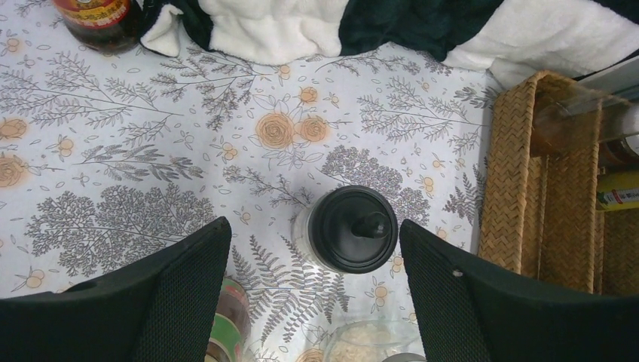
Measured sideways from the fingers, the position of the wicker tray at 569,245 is 26.8 cm right.
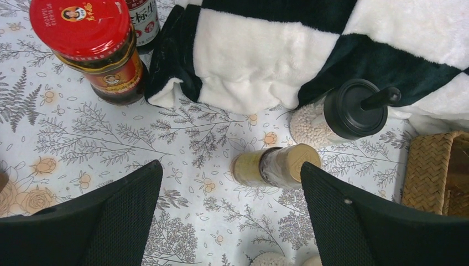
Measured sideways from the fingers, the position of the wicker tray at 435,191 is 26.4 cm right.
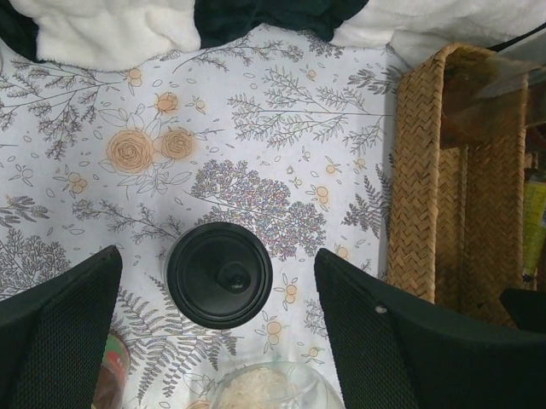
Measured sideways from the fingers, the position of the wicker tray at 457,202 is 23.9 cm right.
